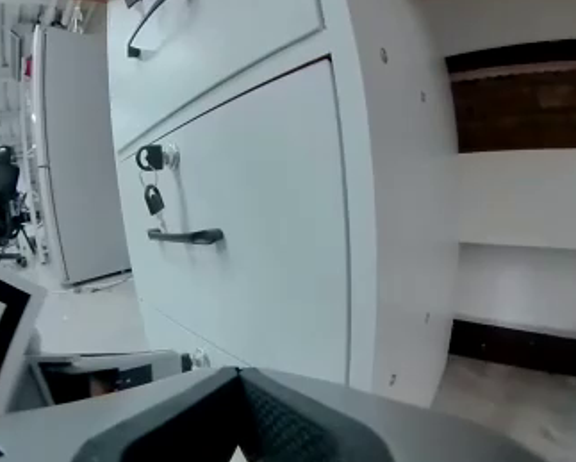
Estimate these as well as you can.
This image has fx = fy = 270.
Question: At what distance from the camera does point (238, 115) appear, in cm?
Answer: 15.2

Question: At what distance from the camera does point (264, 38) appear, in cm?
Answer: 12.8

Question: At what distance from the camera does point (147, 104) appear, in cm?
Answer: 21.7

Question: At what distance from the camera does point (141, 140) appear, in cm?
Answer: 23.8

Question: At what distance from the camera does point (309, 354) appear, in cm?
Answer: 14.8

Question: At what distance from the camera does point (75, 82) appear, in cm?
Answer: 109.1

